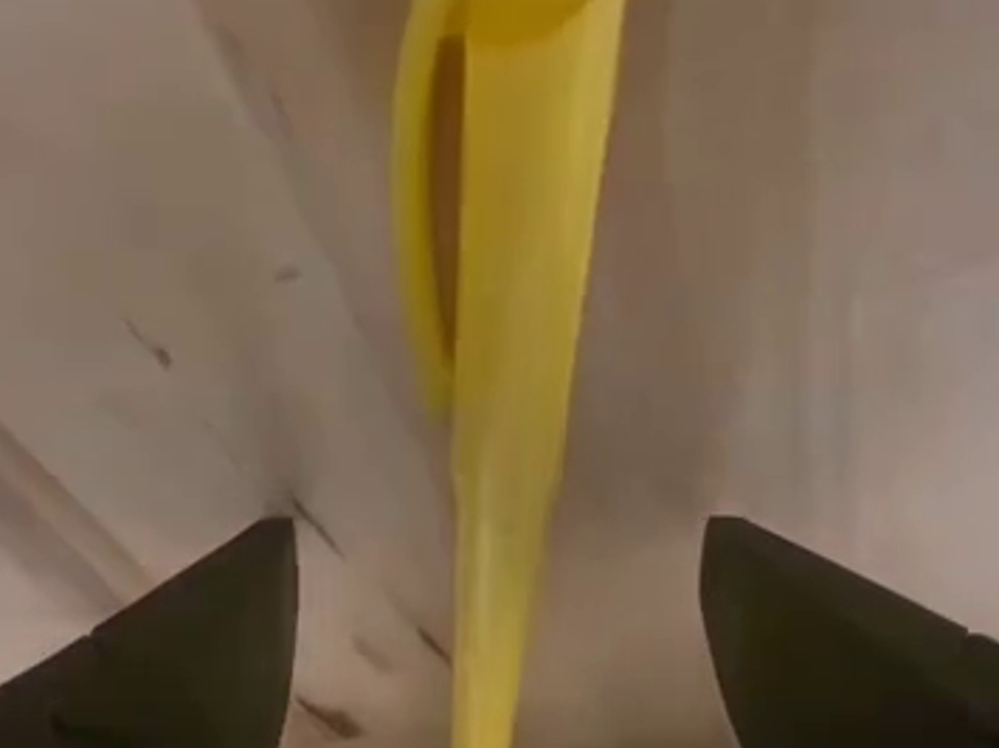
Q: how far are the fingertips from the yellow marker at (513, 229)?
Around 0.047 meters
